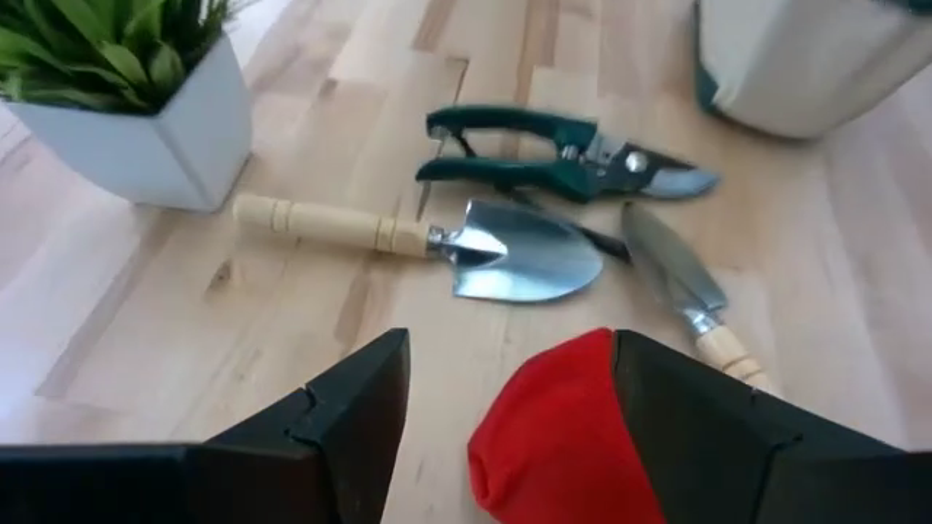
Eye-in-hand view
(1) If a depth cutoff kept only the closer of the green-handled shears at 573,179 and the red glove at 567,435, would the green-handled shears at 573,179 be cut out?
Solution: yes
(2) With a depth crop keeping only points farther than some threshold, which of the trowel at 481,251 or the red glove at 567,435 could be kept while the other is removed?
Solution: the trowel
